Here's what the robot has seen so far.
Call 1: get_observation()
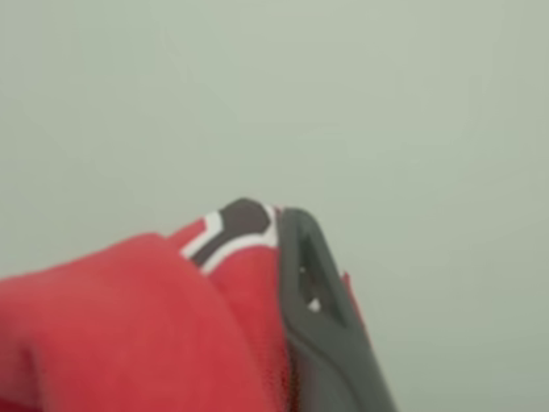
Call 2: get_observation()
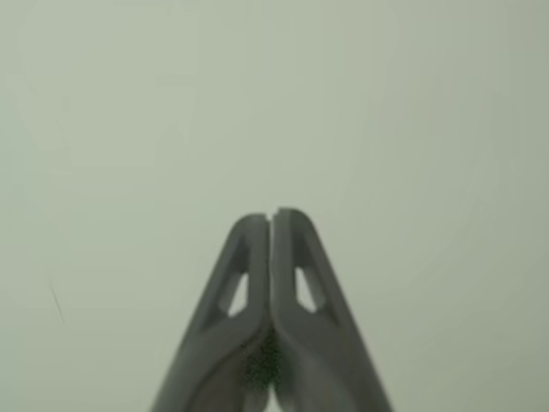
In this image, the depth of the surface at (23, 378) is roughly 964 mm.
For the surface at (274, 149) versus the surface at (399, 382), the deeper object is the surface at (399, 382).
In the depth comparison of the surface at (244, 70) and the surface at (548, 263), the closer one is the surface at (244, 70).
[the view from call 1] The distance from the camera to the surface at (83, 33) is 717 mm.
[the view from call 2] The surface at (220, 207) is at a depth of 826 mm.
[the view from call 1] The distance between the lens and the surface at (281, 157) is 768 mm.
